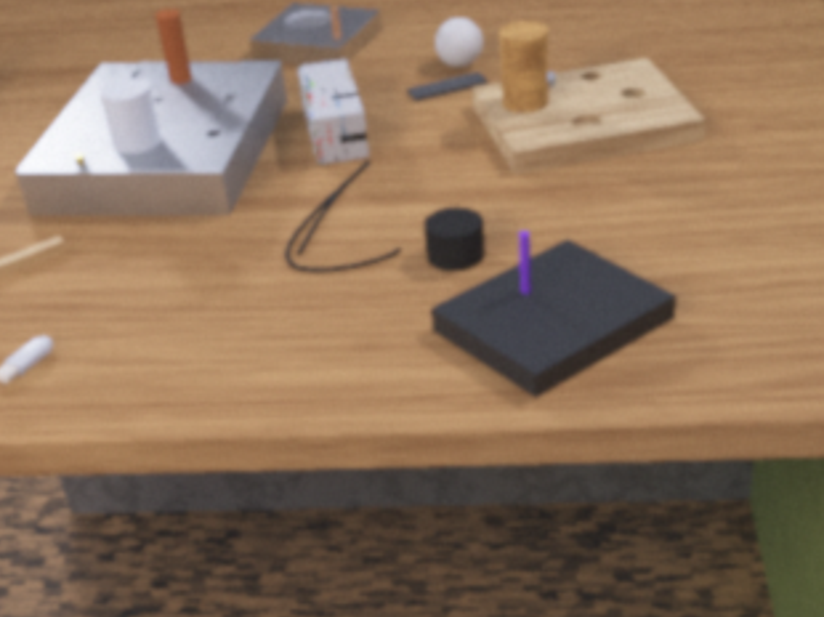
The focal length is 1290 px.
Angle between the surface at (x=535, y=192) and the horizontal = 0°
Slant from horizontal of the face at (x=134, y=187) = 89°
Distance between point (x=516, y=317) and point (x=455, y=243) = 9.7 centimetres
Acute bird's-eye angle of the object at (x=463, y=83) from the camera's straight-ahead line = 72°
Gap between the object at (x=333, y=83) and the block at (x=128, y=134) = 1.9 centimetres
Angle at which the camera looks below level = 33°
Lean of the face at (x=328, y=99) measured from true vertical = 90°
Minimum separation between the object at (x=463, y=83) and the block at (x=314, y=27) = 8.9 centimetres
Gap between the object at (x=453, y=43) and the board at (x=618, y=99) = 6.9 centimetres
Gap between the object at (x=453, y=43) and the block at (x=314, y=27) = 8.4 centimetres
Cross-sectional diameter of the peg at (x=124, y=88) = 3.9 centimetres
